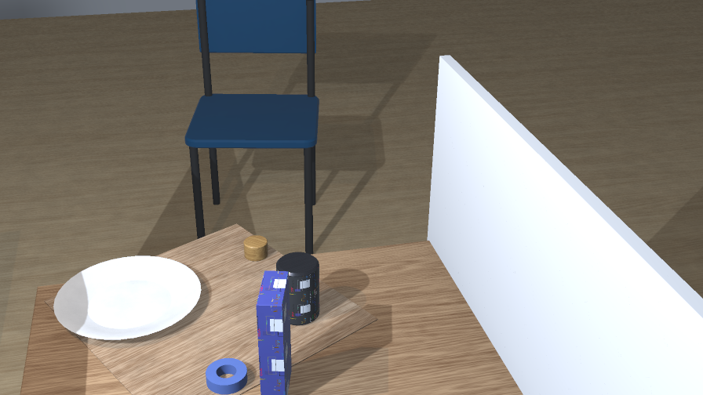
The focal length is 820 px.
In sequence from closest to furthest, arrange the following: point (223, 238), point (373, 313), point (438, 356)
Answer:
point (438, 356) → point (373, 313) → point (223, 238)

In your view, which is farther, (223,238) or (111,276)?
(223,238)

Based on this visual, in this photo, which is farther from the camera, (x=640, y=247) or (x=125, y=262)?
(x=125, y=262)

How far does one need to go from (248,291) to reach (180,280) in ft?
0.422

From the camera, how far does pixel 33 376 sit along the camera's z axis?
4.307ft

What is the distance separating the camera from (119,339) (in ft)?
4.573

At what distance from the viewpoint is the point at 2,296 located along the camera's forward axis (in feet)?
8.862

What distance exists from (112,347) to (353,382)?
1.347ft

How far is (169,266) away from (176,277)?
0.033 meters

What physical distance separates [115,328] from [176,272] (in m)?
0.174

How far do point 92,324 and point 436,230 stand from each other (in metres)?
0.671

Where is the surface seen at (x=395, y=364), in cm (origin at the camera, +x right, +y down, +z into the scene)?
(7.2, 27.4, 135.1)

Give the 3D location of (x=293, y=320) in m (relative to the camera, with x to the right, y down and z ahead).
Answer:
(-0.100, 0.214, 1.425)

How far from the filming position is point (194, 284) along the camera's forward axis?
1.504 m

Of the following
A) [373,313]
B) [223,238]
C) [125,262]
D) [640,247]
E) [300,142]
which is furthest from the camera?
[300,142]

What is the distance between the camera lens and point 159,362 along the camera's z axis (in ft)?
4.410

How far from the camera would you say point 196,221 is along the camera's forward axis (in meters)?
2.856

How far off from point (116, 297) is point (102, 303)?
0.028 m

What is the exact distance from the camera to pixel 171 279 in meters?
1.535

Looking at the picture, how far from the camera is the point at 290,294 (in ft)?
4.590

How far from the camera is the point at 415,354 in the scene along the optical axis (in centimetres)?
137.3

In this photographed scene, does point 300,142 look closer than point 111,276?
No

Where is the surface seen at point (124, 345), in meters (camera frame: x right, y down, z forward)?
(-0.382, 0.248, 1.381)
